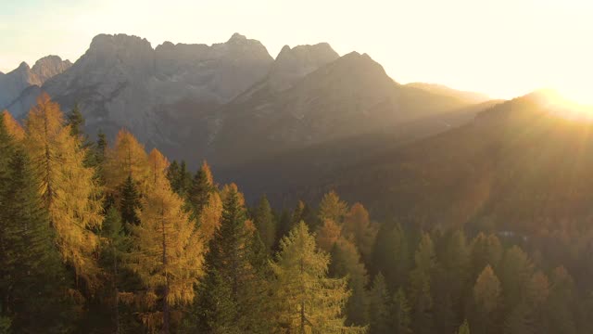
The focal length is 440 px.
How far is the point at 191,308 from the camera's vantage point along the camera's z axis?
25047 millimetres

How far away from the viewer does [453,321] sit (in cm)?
5956

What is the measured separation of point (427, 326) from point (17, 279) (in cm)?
4849

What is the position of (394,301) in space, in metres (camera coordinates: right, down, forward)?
(12.43, 17.02, 55.91)

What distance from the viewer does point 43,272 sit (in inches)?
995

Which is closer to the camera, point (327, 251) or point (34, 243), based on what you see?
point (34, 243)

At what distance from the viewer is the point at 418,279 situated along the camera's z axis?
2463 inches

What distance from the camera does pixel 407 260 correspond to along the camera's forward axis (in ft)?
218

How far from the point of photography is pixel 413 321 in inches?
2274

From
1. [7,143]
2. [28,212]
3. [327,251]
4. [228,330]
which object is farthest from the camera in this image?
[327,251]

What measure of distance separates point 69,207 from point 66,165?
2.78m

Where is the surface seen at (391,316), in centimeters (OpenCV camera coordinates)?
(1192, 1878, 5519)

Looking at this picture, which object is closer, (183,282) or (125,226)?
(183,282)

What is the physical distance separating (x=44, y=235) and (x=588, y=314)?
2785 inches

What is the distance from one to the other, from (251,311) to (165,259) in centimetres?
594

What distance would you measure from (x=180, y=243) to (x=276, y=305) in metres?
6.74

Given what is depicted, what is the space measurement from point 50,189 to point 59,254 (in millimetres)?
4415

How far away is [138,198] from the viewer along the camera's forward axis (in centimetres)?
3647

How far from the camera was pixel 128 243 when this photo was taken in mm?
28719

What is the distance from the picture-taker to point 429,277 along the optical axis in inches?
2496

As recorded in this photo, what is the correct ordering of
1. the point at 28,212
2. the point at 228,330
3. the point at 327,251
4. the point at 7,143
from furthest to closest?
1. the point at 327,251
2. the point at 7,143
3. the point at 28,212
4. the point at 228,330

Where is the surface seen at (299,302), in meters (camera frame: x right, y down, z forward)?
(0.18, 7.73, 25.05)

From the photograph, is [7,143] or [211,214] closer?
[7,143]
